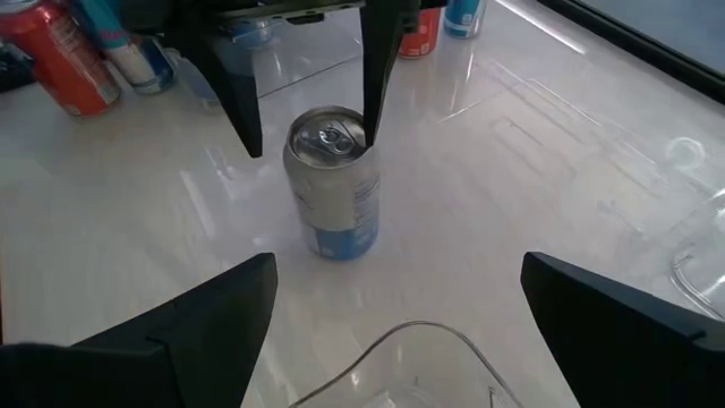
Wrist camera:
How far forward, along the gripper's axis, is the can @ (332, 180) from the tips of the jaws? Approx. 125 mm
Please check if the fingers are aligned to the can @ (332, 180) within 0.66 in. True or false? False
